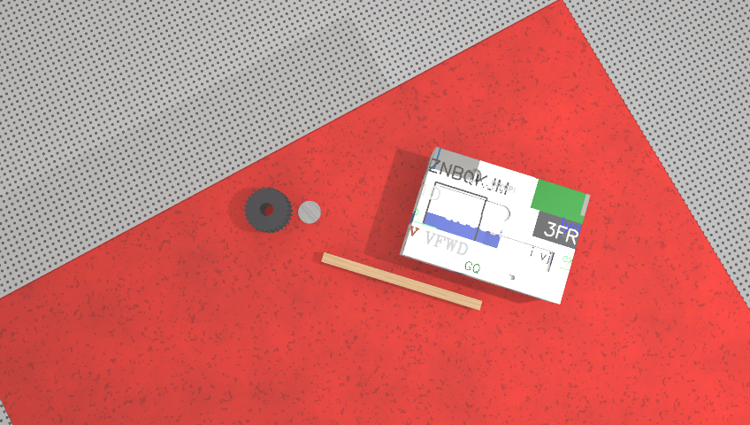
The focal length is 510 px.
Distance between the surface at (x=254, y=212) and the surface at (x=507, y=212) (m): 0.222 meters
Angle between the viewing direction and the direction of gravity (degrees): 5°
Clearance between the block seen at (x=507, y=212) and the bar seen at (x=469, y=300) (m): 0.017 meters
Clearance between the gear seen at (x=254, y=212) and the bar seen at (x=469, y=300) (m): 0.044 meters
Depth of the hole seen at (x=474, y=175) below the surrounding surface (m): 0.005 meters
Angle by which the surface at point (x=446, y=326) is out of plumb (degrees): 90°
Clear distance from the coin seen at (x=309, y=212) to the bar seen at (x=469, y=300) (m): 0.030 meters
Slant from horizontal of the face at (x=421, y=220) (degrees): 0°
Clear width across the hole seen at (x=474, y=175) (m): 0.011 meters
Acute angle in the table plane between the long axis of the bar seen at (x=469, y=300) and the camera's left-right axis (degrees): 17°
